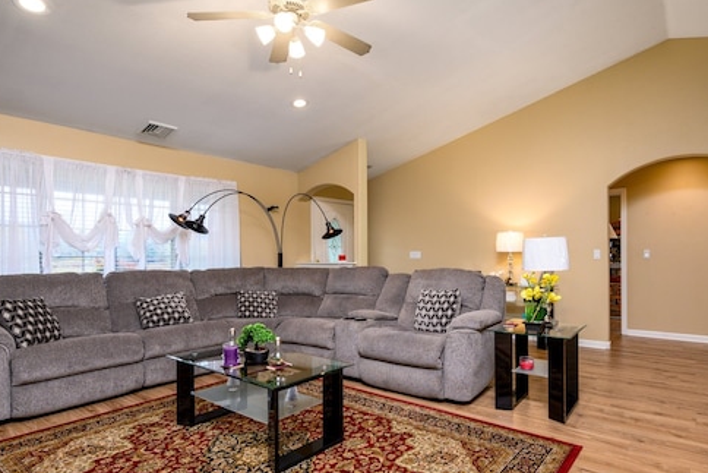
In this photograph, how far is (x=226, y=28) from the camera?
3326mm

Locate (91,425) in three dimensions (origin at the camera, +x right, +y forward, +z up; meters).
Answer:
(-1.71, 3.02, -1.25)

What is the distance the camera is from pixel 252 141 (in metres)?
5.26

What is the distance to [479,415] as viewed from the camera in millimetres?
2895

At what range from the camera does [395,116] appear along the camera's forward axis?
5.11m

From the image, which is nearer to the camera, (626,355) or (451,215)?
(626,355)

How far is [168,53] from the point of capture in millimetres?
3515

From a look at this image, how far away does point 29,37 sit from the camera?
10.4ft

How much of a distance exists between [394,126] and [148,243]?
10.2 ft

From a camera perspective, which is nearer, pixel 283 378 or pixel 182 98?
pixel 283 378

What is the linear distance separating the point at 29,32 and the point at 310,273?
10.3 ft

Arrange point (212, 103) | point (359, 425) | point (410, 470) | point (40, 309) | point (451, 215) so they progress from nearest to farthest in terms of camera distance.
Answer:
1. point (410, 470)
2. point (359, 425)
3. point (40, 309)
4. point (212, 103)
5. point (451, 215)

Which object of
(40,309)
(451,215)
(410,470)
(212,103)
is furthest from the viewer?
(451,215)

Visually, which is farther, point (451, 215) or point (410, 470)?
point (451, 215)

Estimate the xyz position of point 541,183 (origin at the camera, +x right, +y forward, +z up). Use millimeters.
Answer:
(2390, 5273, 667)

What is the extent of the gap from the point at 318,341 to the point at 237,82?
2455 millimetres

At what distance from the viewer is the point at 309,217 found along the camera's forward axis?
261 inches

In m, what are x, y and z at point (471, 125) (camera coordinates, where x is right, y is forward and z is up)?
(1.60, 5.72, 1.49)

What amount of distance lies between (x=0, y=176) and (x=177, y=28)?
6.97ft

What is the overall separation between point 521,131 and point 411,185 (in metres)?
1.77

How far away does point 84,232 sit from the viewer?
4.51 m

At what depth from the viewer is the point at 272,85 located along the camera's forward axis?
4.15 m

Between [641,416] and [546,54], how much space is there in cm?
348
